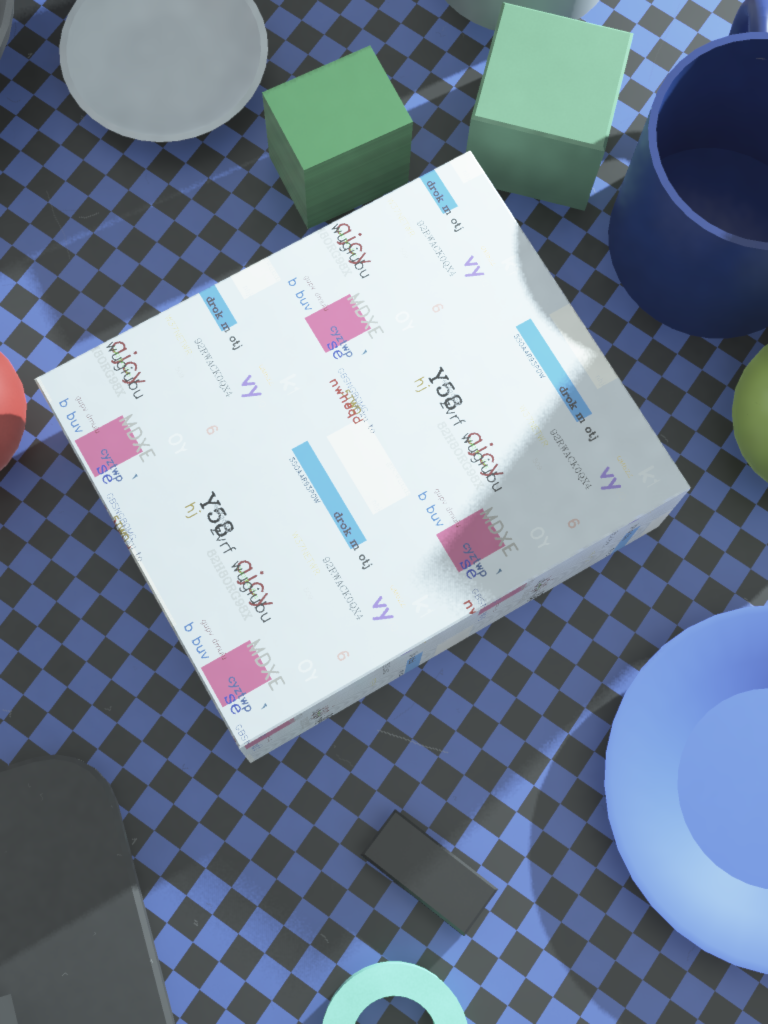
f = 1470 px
[request] Judging by depth only, is the box at (361,452) nearer to the viewer than the bowl at (163,63)?
[reply] Yep
[request] For this image, is the mug at (713,180) less than 40 inches away from the camera?
[reply] Yep
[request] Let me know the depth of the block at (547,104). (Unit: inches) No need to be exact.
[reply] 23 inches
[request] Depth to the surface at (581,419), please. (Unit: inches) No need to be exact.
[reply] 22 inches
